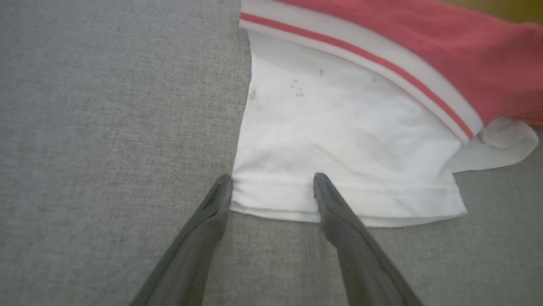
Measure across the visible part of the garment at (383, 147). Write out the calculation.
True span ≈ 10.0 cm
Endpoints: (378, 225), (391, 40)
Span in pixels = sqrt((391 - 378)^2 + (225 - 40)^2) = 185 px
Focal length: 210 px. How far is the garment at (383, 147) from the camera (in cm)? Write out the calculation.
Depth = focal length * true span / span in pixels = 210 * 10.0 / 185 = 11.4 cm
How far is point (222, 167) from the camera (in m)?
0.094
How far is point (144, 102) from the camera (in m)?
0.093
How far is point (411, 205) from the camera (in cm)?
10.8
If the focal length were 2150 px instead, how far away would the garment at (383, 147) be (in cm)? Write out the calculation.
Depth = focal length * true span / span in pixels = 2150 * 10.0 / 185 = 116.2 cm
